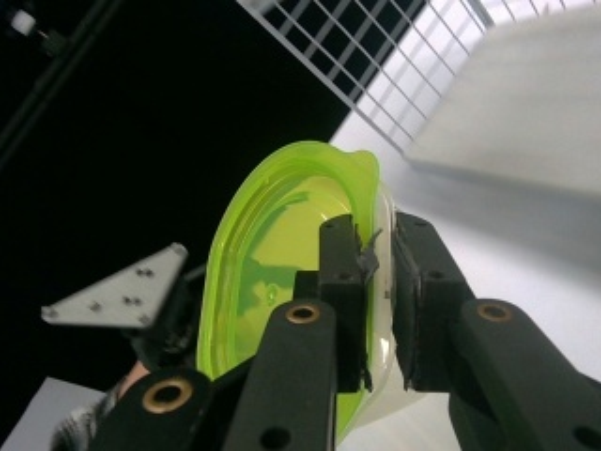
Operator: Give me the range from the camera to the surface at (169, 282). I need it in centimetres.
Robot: 29.8 cm.
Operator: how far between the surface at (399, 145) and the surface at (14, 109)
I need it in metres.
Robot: 0.892 m.
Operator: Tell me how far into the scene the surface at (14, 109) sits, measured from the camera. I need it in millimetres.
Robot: 926 mm.
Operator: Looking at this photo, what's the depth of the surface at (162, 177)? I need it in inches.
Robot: 42.0 in.
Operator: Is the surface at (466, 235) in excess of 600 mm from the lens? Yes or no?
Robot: No.
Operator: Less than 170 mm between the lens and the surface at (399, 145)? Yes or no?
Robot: No.
